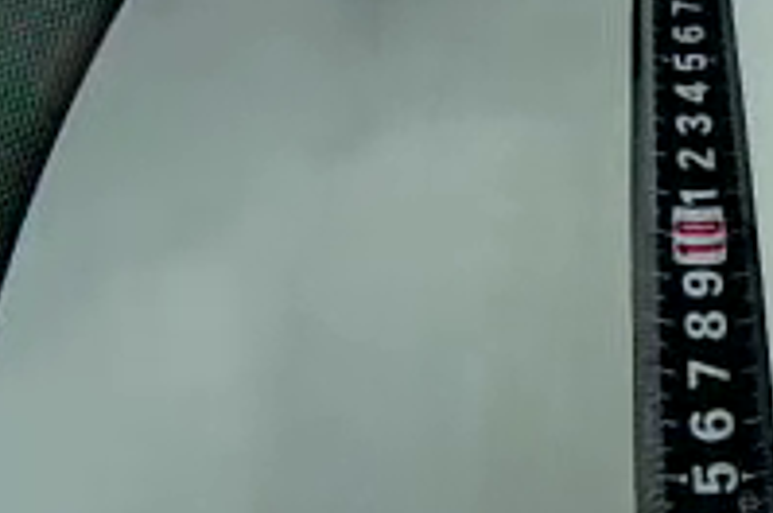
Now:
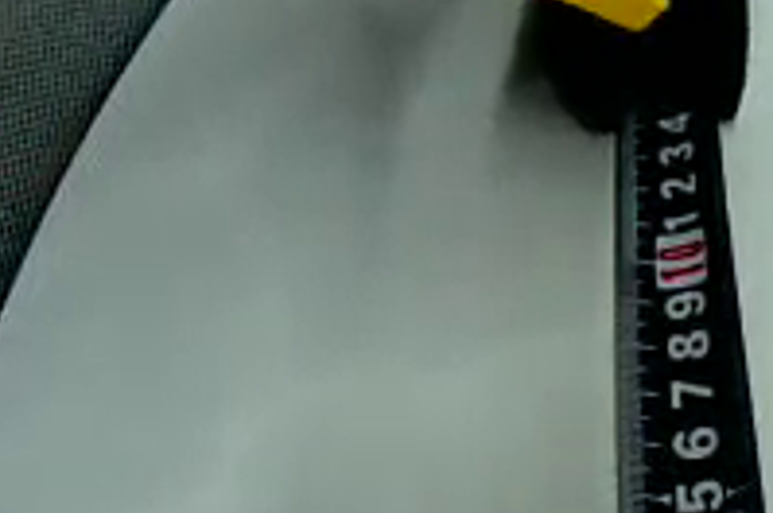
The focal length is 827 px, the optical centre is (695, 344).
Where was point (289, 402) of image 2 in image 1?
[364, 142]
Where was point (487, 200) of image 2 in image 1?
out of view
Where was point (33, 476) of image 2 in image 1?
[109, 243]
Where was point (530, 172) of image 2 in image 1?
out of view
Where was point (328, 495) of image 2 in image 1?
[403, 204]
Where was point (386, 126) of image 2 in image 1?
out of view
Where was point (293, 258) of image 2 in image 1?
[361, 39]
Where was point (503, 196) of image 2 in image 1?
out of view
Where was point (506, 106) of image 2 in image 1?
out of view
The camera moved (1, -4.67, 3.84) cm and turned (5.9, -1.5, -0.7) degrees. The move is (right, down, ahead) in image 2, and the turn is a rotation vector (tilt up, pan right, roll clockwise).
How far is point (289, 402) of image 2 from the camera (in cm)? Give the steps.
Match in image 1: (364, 142)
Lens distortion: too large to triangulate
Depth ≈ 17.2 cm
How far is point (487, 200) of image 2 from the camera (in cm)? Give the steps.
Match in image 1: out of view, so can't triangulate
Depth ≈ 19.5 cm
